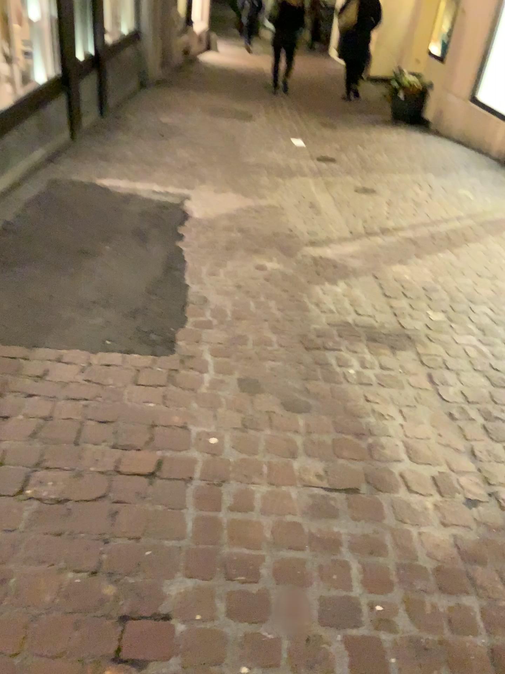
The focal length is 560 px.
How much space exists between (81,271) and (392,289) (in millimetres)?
1551

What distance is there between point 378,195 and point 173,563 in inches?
140

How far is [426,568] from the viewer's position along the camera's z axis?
4.72 feet

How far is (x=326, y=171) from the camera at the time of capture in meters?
4.75

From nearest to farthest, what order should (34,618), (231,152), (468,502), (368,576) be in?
(34,618), (368,576), (468,502), (231,152)

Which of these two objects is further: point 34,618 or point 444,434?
point 444,434

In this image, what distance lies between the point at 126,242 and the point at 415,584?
223 centimetres

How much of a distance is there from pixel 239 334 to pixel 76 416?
794mm

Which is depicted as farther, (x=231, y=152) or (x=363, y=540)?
(x=231, y=152)

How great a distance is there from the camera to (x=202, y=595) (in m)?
1.31

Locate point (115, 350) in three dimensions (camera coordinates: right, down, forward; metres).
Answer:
(-0.52, 0.08, 2.13)

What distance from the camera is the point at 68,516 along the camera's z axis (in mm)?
1450

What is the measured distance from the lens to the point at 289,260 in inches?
120

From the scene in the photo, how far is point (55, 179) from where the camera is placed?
12.1 feet

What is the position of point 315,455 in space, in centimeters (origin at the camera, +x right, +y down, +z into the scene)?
(20, 40, 176)

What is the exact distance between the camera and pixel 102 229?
3107 mm

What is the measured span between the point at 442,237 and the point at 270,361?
199cm

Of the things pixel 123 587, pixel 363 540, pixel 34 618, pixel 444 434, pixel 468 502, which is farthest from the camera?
pixel 444 434

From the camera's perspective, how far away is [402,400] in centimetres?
207

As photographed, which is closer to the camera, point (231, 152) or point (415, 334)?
point (415, 334)

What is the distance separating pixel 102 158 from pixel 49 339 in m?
2.51

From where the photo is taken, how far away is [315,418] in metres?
1.91

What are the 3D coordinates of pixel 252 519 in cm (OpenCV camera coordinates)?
(0, 51, 152)
